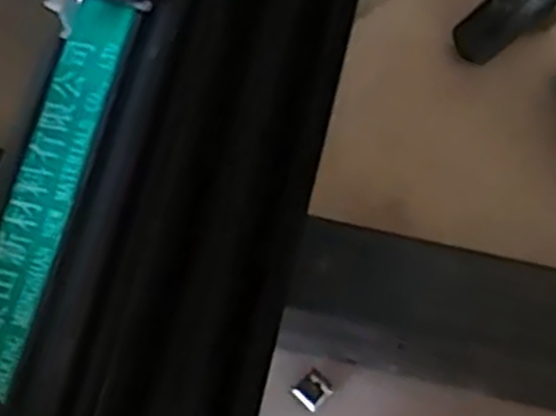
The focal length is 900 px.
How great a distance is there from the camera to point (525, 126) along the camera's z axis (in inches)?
24.02

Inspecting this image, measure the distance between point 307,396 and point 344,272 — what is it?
109mm

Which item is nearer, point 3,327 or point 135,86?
point 3,327

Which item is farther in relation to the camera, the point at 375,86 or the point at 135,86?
the point at 375,86

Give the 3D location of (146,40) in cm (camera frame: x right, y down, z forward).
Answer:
(-4.5, -5.7, 31.3)

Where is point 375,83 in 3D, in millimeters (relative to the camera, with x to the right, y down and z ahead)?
(68, -85, 621)

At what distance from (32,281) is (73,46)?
8.4cm

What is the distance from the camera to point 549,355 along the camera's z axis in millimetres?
460

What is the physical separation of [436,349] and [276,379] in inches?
4.58

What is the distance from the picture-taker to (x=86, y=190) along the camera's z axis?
0.291m

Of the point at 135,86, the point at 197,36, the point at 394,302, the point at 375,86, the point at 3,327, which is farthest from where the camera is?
the point at 375,86

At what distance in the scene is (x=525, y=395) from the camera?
1.595 ft

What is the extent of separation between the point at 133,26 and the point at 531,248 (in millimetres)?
350

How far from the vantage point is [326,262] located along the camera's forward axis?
47.4cm

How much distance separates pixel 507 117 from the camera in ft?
2.014

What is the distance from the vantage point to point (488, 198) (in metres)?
0.593

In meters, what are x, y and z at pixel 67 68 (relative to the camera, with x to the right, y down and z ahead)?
(-0.070, -0.046, 0.306)

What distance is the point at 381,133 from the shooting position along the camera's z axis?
2.003ft

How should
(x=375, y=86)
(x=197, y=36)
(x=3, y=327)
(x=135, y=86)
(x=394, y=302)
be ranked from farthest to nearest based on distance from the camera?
(x=375, y=86), (x=394, y=302), (x=197, y=36), (x=135, y=86), (x=3, y=327)

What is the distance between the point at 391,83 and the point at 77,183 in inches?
14.55

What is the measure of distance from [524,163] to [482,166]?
28mm

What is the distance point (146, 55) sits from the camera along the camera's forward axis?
12.33 inches

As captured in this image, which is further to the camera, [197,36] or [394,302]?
[394,302]
